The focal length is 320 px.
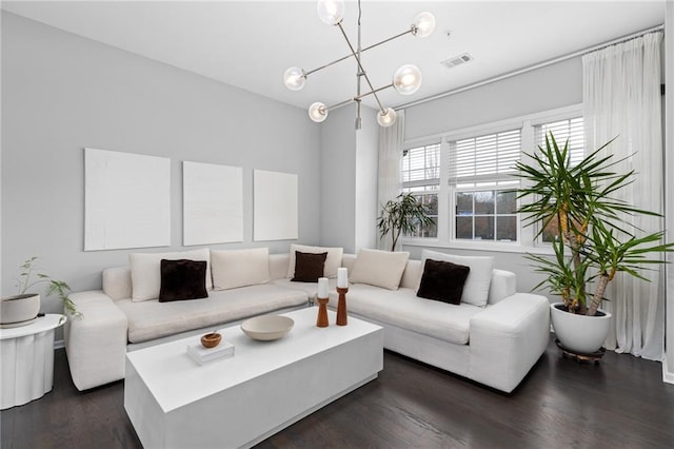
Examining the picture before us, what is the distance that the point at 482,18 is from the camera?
2.73 meters

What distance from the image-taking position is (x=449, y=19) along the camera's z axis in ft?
9.03

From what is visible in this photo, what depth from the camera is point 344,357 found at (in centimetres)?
214

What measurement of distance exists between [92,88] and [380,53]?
9.25 ft

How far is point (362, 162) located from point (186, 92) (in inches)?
95.8

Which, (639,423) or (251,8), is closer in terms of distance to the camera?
(639,423)

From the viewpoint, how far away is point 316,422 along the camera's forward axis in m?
1.91

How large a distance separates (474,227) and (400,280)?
137cm

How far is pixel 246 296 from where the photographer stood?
3291mm

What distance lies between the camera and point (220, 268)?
3.60 metres

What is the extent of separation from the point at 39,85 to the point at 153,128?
915mm

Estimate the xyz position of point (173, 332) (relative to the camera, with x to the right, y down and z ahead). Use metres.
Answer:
(-1.32, 0.87, 2.61)

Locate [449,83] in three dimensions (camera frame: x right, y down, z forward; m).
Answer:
(1.39, -1.74, 4.01)

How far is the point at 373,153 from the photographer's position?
4984 mm

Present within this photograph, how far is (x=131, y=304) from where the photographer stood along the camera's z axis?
2.89 meters

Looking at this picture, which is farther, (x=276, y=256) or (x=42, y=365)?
(x=276, y=256)

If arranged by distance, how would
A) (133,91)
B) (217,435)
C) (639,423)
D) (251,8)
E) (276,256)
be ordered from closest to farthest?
1. (217,435)
2. (639,423)
3. (251,8)
4. (133,91)
5. (276,256)

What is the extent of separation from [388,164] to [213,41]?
2.79 meters

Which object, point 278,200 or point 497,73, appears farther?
point 278,200

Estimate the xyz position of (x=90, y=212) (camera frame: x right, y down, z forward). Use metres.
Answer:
(-2.33, -0.11, 3.05)

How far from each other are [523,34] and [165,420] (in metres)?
3.89

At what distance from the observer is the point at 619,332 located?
2.93 m

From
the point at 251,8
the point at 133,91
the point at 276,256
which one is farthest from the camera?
the point at 276,256
